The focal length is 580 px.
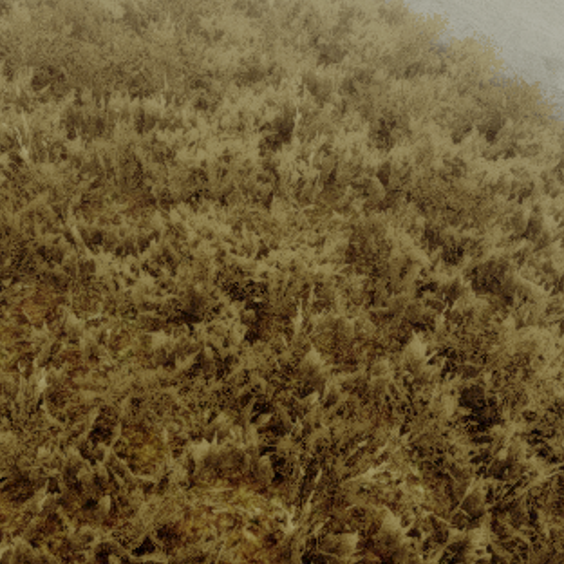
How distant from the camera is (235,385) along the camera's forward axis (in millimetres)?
3301

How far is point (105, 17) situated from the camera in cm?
542

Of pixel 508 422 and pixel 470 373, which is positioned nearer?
pixel 508 422

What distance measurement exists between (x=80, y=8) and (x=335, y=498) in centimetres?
439

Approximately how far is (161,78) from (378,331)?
2919 mm

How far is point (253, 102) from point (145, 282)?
1966 millimetres

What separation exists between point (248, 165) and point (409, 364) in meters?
1.82

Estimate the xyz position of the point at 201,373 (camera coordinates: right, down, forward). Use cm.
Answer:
(-46, 51, 348)

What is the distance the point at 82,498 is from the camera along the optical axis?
121 inches

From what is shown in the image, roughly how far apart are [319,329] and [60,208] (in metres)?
1.97

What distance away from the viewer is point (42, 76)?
4.94 metres

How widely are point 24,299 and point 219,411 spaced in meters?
1.39

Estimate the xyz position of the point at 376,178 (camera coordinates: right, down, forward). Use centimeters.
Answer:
(81, -89, 477)

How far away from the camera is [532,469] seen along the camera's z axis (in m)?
3.39

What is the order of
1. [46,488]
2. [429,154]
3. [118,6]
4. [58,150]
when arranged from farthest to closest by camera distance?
[118,6] → [429,154] → [58,150] → [46,488]

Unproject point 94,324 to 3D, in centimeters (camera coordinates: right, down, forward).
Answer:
(-114, 24, 369)

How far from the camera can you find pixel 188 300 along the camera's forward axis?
374 centimetres

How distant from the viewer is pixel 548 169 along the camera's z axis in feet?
17.9

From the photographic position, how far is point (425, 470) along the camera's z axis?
3554 millimetres

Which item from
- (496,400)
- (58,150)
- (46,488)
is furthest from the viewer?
(58,150)

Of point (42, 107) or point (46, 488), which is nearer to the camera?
point (46, 488)

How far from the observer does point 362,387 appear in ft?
12.4

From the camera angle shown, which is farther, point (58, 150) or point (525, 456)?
point (58, 150)
